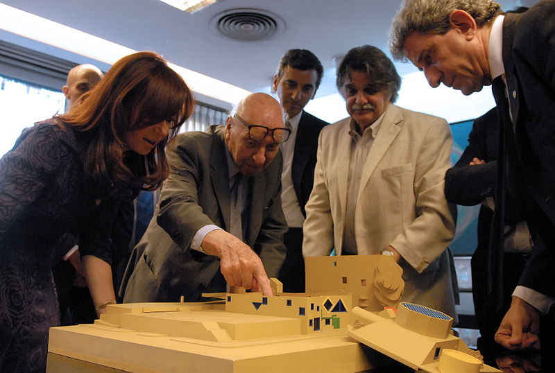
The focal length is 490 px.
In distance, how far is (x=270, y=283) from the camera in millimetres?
1227

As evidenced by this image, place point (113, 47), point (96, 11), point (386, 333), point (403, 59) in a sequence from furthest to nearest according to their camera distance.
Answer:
point (113, 47), point (96, 11), point (403, 59), point (386, 333)

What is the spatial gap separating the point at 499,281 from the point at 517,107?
1.39ft

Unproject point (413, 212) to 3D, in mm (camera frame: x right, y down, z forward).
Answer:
(507, 97, 1820)

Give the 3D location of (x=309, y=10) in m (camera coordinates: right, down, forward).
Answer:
(0.24, -1.31, 3.61)

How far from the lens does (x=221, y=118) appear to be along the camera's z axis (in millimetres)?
5535

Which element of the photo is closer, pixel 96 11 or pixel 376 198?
pixel 376 198

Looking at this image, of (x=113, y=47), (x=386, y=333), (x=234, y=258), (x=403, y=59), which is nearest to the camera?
(x=386, y=333)

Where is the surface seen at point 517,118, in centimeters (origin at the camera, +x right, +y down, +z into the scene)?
(52, -15, 105)

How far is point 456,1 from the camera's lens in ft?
4.38

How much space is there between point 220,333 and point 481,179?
1209mm

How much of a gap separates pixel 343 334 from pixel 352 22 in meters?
3.30

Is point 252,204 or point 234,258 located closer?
point 234,258

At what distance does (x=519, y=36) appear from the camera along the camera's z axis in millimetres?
1024

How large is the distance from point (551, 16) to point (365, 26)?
3048mm

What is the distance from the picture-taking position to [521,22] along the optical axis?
3.41ft

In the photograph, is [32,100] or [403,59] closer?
[403,59]

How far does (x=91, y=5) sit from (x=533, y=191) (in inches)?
136

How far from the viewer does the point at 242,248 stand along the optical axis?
124 cm

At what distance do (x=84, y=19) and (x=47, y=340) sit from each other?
3.23m

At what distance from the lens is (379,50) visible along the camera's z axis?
2.04 metres

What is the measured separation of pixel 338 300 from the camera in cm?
100

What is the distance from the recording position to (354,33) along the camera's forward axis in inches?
156
